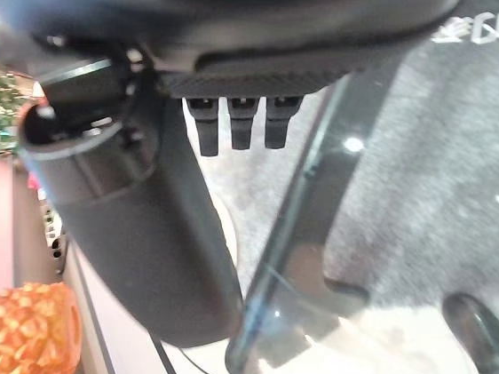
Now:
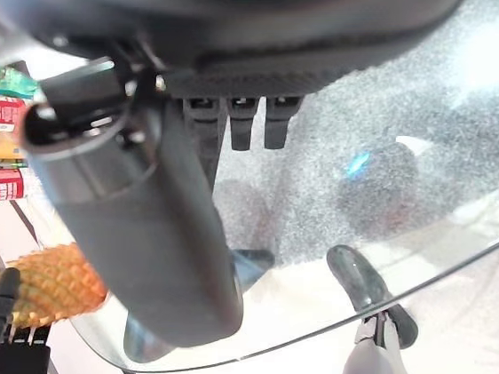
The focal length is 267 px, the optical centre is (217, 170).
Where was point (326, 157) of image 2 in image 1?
[452, 193]
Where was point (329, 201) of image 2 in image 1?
[451, 241]
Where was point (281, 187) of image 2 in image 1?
[387, 221]
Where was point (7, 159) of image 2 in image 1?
hidden
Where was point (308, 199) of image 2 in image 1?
[423, 237]
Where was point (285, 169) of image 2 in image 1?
[395, 201]
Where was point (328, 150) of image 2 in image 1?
[455, 186]
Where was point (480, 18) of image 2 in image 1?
out of view
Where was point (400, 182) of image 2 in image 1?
out of view
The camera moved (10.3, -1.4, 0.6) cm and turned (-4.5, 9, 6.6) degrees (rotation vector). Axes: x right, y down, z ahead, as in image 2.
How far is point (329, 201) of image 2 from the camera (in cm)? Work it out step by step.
In image 1: (451, 241)
Lens distortion: small
Without the rotation = (451, 241) rotated by (4.5, -9, -6.6) degrees = (387, 191)
Parallax in x = 387 − 329 = 58 px
Pixels from centre = 387 − 217 = 170 px
Depth = (focal length × move right − pixels from centre × move ahead) ÷ parallax = (267 × 10.3 − 170 × 0.6) ÷ 58 = (2750.1 − 102) ÷ 58 = 2648.1 ÷ 58 = 45.7 cm
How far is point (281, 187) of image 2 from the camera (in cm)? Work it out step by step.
In image 1: (387, 221)
Lens distortion: small
Without the rotation = (387, 221) rotated by (4.5, -9, -6.6) degrees = (335, 181)
Parallax in x = 335 − 281 = 54 px
Pixels from centre = 335 − 217 = 118 px
Depth = (focal length × move right − pixels from centre × move ahead) ÷ parallax = (267 × 10.3 − 118 × 0.6) ÷ 54 = (2750.1 − 70.8) ÷ 54 = 2679.3 ÷ 54 = 49.6 cm
